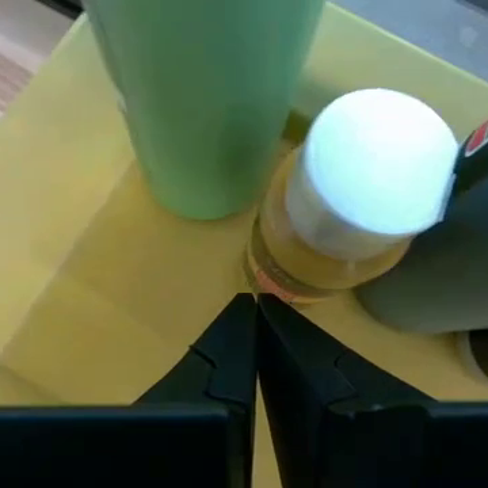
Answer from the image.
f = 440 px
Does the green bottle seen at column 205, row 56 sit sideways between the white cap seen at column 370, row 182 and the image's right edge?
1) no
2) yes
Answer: 1
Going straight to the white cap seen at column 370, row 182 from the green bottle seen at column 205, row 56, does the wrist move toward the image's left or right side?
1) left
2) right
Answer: 2
